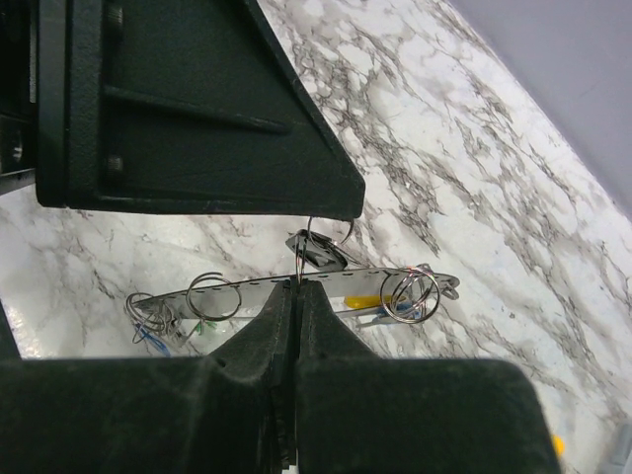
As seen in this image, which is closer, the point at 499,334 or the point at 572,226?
the point at 499,334

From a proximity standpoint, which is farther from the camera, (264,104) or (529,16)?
(529,16)

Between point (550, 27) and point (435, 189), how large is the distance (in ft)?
1.075

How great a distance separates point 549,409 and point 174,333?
0.374m

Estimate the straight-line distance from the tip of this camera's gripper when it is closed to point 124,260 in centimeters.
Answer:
24.4

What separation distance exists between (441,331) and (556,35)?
475 mm

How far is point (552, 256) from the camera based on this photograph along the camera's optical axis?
1.556 ft

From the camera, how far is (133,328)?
1.024 feet

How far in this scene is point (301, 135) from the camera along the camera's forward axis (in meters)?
0.110

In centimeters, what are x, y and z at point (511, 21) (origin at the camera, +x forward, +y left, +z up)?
(59.7, -30.0, 34.1)

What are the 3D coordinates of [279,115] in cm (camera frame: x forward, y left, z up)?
(10.5, 1.1, 3.4)

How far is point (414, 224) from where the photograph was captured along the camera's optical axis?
43.4 centimetres

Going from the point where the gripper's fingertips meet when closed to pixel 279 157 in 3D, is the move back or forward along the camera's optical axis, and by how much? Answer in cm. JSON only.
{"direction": "back", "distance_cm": 4.2}

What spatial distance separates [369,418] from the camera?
1.17 inches

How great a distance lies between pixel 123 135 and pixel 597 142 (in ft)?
2.185

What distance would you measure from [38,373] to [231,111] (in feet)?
0.254

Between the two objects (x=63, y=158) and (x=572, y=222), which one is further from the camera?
(x=572, y=222)

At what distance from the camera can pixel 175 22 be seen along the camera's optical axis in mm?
86

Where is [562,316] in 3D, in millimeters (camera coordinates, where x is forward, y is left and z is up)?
(440, -279, -88)

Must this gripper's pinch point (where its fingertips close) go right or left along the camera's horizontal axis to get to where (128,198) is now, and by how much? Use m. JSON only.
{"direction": "left", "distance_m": 0.035}

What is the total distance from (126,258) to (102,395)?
1.104 ft

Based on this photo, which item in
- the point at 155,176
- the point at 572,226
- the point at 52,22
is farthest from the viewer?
the point at 572,226

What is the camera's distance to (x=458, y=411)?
0.098 feet

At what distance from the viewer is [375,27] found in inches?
22.18

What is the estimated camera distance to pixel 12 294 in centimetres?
29.8

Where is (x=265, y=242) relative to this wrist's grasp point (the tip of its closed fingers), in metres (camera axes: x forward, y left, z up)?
(0.226, 0.046, 0.017)

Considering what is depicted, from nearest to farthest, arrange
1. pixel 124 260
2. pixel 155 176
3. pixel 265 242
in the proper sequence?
pixel 155 176 < pixel 124 260 < pixel 265 242
